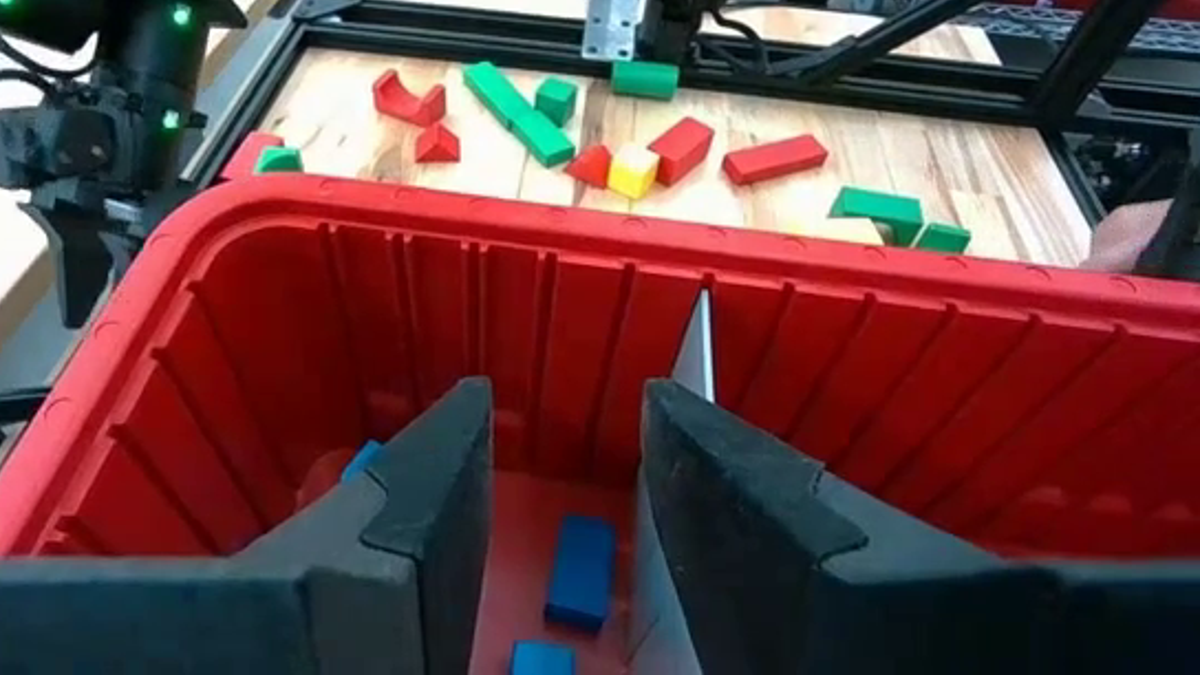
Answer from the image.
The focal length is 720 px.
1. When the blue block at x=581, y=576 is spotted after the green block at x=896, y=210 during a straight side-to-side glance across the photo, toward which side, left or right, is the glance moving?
left
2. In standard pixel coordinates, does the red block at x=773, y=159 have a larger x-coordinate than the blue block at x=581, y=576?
yes
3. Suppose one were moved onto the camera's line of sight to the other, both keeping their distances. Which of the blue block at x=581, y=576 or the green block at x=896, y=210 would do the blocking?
the blue block
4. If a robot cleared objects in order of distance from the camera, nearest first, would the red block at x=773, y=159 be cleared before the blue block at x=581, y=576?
no
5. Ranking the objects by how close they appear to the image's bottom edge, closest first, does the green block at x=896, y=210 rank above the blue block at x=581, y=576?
no
